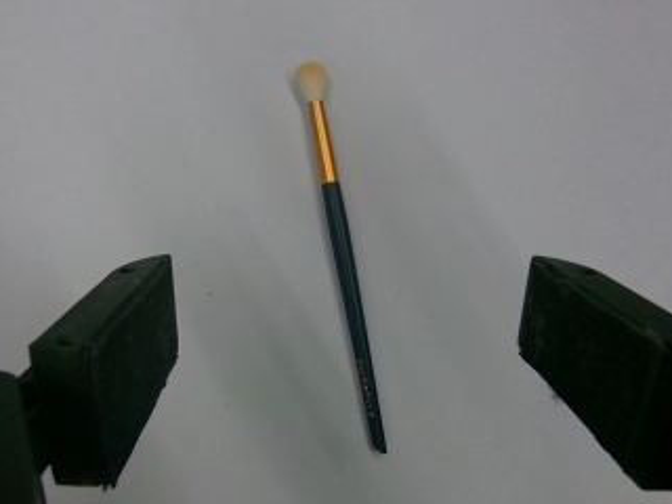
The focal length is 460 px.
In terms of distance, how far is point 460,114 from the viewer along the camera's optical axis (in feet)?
0.673

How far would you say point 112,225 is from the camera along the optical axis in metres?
0.168

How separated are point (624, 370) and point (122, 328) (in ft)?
0.262

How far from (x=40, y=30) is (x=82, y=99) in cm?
3.2

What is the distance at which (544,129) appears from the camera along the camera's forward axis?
0.701 ft

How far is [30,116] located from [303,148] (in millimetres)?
105

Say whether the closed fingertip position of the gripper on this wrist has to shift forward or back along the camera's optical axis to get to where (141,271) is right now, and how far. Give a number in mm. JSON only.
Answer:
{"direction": "back", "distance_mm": 28}

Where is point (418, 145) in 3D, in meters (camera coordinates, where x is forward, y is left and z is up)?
(0.199, -0.035, 0.046)

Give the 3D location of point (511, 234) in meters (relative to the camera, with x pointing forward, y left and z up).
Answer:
(0.203, -0.076, 0.008)

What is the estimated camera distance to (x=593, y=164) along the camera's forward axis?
0.217 meters

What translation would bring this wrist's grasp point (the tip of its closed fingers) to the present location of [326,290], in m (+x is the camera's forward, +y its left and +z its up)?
(0.070, 0.006, -0.009)

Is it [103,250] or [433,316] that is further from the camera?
[433,316]

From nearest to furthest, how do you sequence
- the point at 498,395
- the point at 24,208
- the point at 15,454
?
the point at 15,454 < the point at 24,208 < the point at 498,395

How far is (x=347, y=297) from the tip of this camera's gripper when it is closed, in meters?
0.068

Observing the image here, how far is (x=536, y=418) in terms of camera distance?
195 mm

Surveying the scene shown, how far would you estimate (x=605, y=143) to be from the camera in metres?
0.220

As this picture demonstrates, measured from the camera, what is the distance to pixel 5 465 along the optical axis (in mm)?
47

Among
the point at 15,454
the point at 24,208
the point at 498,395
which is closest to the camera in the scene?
the point at 15,454

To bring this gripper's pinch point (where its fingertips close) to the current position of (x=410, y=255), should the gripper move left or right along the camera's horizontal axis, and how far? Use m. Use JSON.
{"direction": "right", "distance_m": 0.029}

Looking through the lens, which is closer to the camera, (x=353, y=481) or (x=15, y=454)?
(x=15, y=454)

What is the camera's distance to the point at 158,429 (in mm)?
163

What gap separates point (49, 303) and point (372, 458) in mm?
135

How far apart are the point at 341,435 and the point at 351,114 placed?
5.14 inches

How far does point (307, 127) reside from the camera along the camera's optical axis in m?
0.189

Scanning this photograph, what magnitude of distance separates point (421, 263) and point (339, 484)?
0.092 m

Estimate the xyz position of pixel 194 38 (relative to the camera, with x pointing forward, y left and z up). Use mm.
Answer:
(183, 58, 88)

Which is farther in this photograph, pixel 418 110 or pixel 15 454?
pixel 418 110
